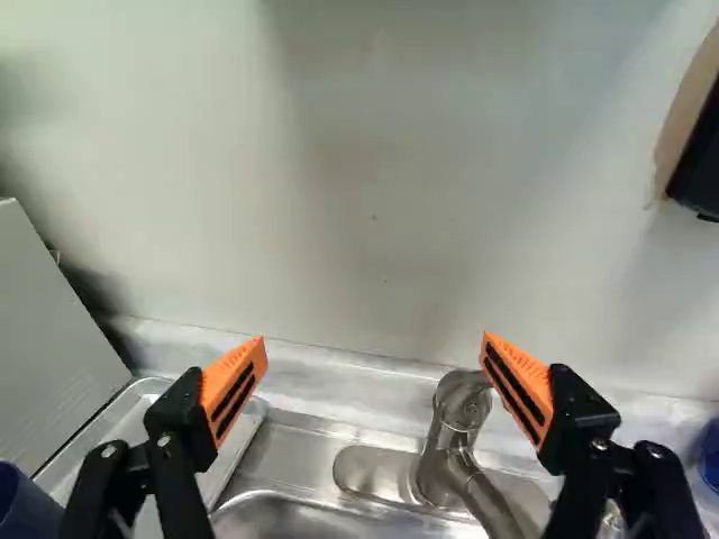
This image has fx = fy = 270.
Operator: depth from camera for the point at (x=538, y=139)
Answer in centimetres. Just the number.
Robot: 21.8
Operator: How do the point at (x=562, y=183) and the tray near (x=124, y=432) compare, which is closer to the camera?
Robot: point at (x=562, y=183)
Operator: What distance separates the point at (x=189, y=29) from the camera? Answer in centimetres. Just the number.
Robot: 22.3
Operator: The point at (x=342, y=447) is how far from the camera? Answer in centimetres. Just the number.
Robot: 36.9
